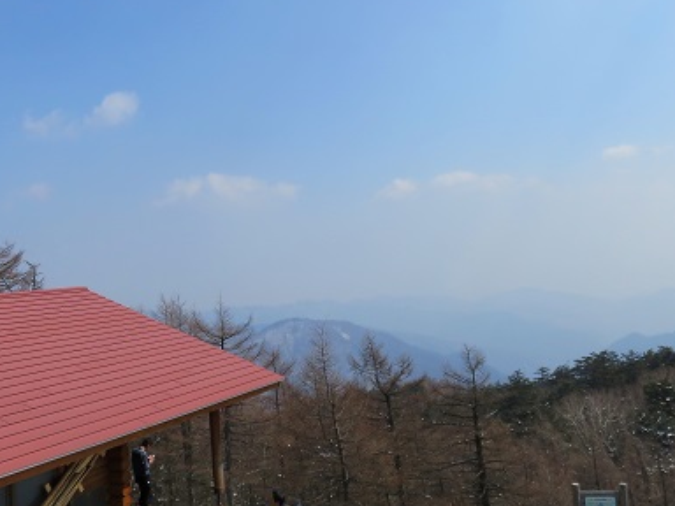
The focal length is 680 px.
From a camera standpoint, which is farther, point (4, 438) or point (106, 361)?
point (106, 361)

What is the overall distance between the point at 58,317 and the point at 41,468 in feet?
21.0

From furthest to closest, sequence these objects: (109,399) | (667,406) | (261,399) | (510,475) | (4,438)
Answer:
(667,406) > (261,399) > (510,475) > (109,399) > (4,438)

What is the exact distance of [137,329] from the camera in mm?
16882

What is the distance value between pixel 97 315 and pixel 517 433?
167ft

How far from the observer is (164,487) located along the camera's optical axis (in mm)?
36632

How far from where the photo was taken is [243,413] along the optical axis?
3767 cm

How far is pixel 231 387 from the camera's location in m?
15.3

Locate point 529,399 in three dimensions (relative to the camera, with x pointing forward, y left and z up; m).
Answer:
(65.03, -17.71, -13.46)

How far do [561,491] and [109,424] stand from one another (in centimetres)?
3584

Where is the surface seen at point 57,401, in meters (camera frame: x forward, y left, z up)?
(12.01, 4.90, -2.58)

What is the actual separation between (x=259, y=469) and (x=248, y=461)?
169cm

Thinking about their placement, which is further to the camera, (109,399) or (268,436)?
(268,436)

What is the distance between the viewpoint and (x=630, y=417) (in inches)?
2394

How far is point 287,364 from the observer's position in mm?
42396

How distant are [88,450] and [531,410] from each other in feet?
187

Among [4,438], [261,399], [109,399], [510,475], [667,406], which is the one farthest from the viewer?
[667,406]

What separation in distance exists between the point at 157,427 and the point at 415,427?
29202 mm

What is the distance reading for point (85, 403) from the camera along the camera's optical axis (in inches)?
484

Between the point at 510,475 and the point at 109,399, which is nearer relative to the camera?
the point at 109,399

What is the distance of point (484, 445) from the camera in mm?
34304

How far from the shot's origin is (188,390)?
47.5 ft

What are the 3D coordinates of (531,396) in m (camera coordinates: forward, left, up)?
(65.98, -18.13, -13.33)
